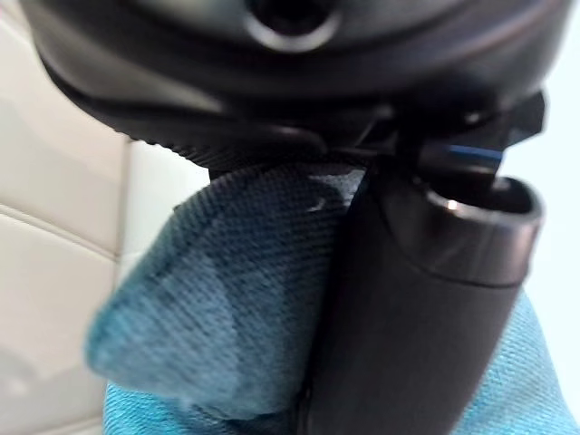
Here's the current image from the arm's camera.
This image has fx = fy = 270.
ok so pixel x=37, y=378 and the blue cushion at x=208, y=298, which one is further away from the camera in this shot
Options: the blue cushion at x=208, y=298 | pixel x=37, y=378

pixel x=37, y=378

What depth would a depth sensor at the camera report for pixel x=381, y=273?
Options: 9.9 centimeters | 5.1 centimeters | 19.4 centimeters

5.1 centimeters

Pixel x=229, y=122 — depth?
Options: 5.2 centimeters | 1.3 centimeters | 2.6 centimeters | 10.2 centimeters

5.2 centimeters

